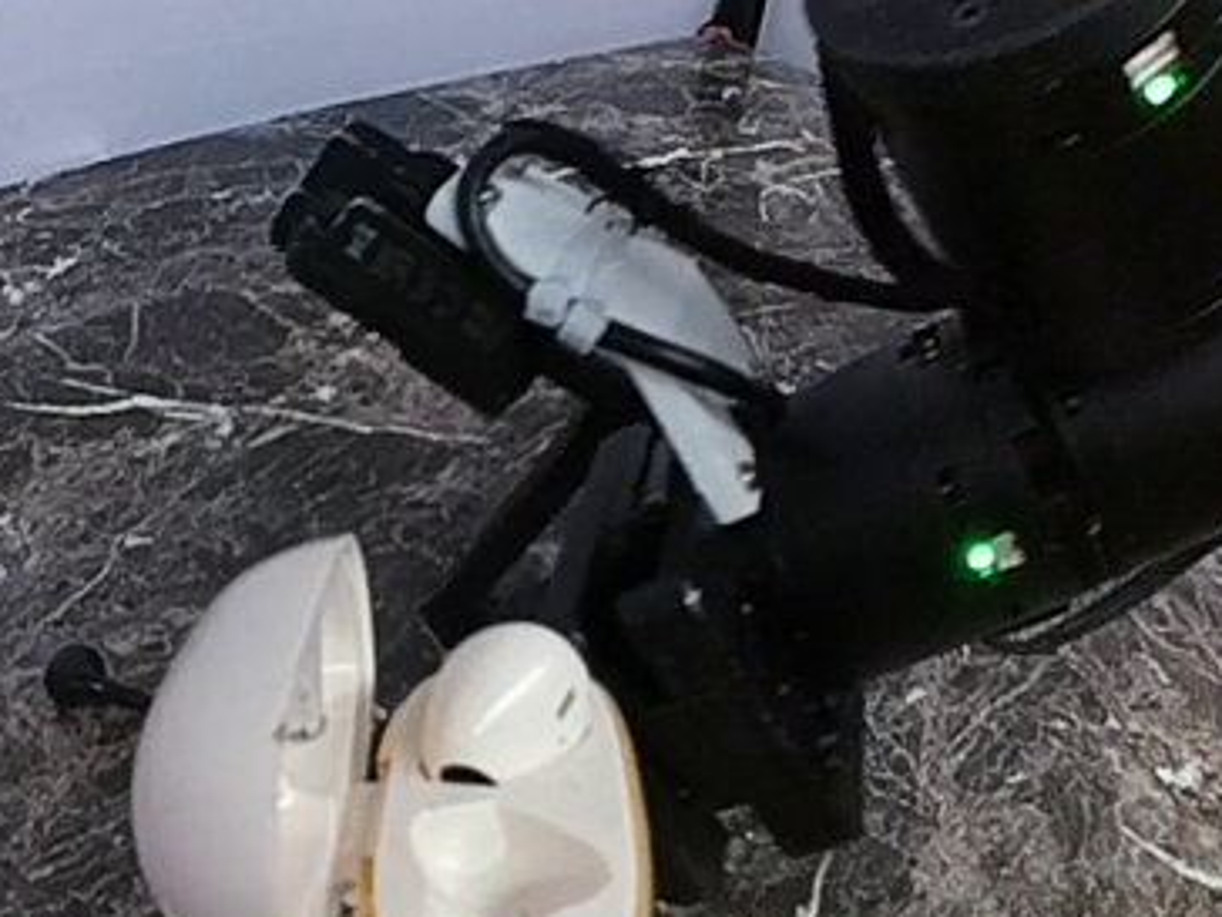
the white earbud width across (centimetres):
1.5
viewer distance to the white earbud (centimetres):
9.9
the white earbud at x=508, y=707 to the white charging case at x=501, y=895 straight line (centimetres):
1.9
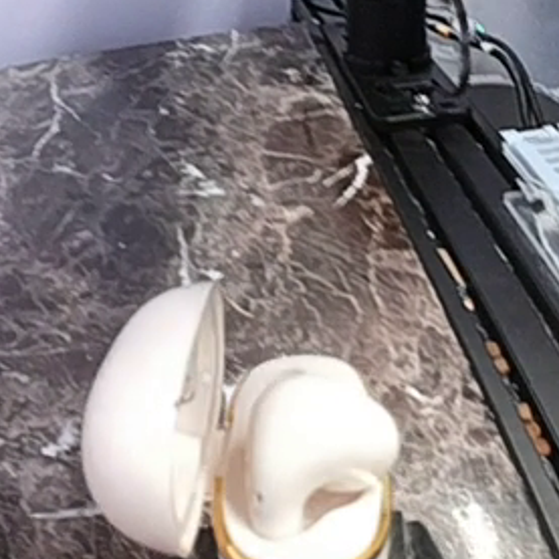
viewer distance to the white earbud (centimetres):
7.5
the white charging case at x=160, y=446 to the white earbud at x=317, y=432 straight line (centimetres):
1.8
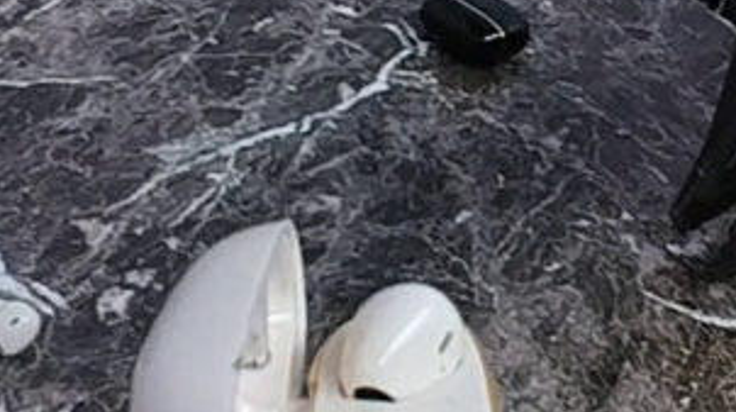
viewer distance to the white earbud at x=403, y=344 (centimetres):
9.9
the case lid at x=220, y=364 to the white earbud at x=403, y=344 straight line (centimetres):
2.9
